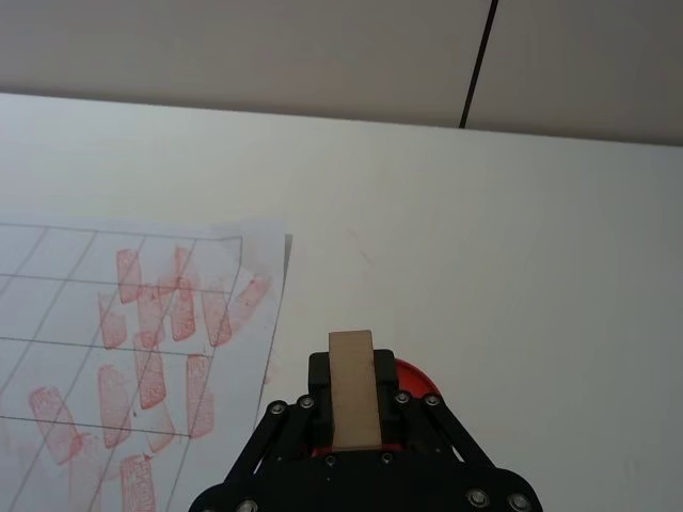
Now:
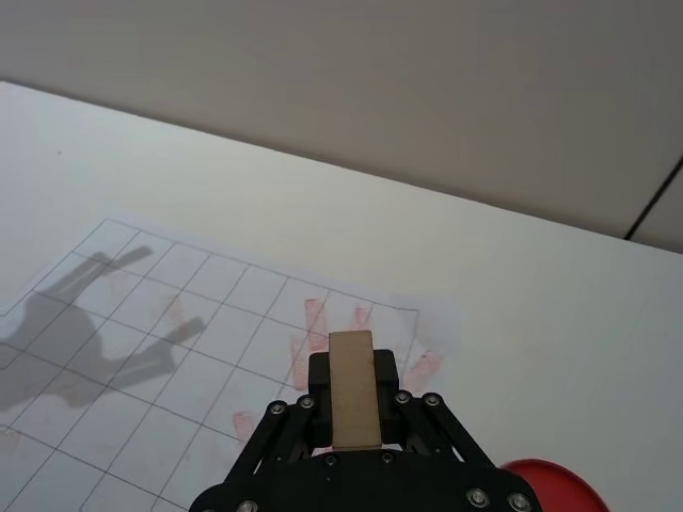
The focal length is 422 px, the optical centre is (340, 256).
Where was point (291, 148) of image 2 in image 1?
[99, 95]
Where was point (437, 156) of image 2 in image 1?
[252, 73]
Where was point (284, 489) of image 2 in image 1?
on the gripper
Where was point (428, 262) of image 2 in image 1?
[254, 186]
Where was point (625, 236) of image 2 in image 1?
[458, 125]
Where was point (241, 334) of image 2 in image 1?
[39, 304]
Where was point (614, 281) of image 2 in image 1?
[447, 169]
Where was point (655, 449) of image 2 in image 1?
[489, 321]
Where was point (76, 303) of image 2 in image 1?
out of view
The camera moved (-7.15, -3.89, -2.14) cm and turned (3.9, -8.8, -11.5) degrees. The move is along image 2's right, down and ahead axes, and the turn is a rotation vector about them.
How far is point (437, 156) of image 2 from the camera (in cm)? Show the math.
In image 1: (252, 73)
Lens distortion: small
Corrected for the turn = (252, 73) rotated by (-3.9, 8.8, 11.5) degrees = (353, 101)
Disparity in x = 353 - 437 = -84 px
Pixels from centre = 353 - 340 = 13 px
Depth = (focal length * move right - pixels from centre * move ahead) / disparity = (422 * (-7.15) - 13 * (-2.14)) / (-84) = (-3017.3 - (-27.82)) / (-84) = -2989.48 / (-84) = 35.6 cm
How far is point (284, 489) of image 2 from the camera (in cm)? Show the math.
In image 1: it moves with the camera, so can't triangulate
Depth by eye: about 10.6 cm
